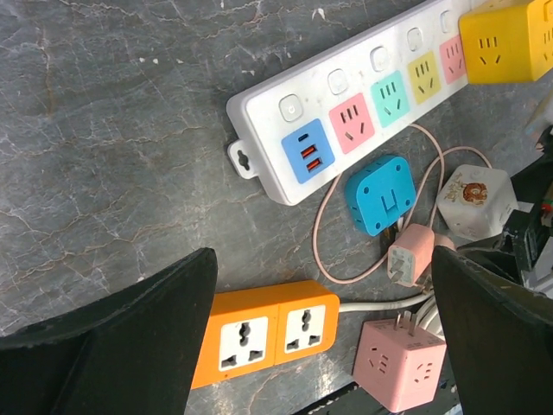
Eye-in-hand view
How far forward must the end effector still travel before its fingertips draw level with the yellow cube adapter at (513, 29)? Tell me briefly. 204 millimeters.
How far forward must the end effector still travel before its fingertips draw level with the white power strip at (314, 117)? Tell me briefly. 125 millimeters.
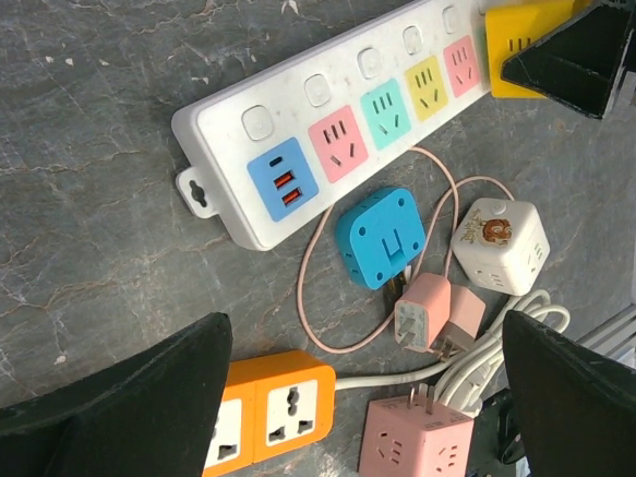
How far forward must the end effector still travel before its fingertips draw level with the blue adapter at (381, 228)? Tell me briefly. 141 millimeters.
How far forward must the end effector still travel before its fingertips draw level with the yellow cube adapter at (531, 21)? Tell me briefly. 225 millimeters.
